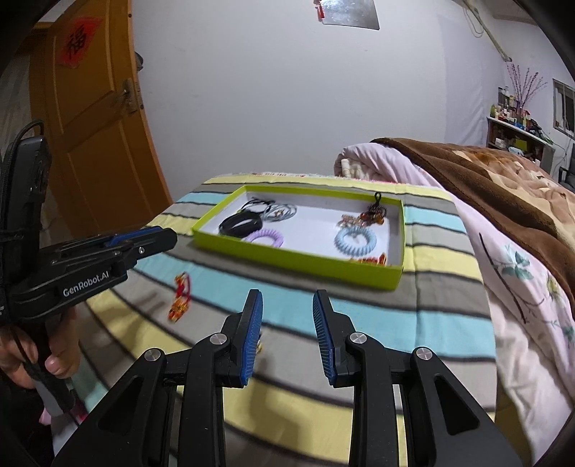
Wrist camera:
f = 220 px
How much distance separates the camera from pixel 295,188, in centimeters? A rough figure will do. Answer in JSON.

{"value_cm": 36}

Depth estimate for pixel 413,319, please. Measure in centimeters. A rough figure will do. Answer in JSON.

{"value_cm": 18}

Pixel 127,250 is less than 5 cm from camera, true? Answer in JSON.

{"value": false}

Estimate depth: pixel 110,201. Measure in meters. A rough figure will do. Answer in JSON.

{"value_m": 0.99}

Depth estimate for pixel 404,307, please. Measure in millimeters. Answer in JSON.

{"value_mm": 191}

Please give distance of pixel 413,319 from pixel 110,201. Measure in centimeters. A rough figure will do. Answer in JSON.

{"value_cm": 144}

